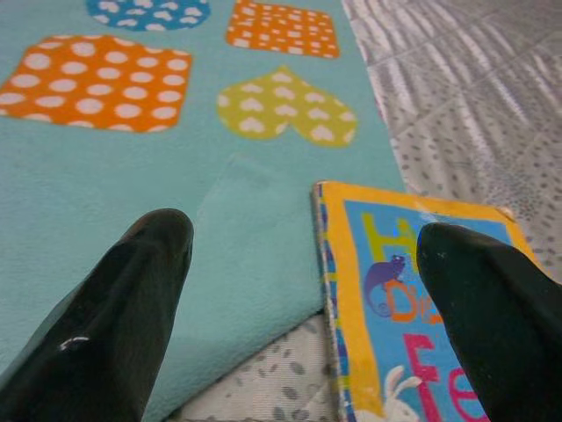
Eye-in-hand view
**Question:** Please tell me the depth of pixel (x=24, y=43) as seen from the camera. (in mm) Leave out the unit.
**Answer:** 307

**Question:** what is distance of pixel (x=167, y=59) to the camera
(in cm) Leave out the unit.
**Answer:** 33.9

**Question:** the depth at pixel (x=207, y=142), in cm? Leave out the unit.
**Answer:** 27.1

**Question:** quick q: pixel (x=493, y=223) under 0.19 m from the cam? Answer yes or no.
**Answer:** no

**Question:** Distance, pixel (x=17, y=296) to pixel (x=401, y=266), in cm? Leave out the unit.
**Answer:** 20.7

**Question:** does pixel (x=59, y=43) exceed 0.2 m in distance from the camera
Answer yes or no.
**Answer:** yes

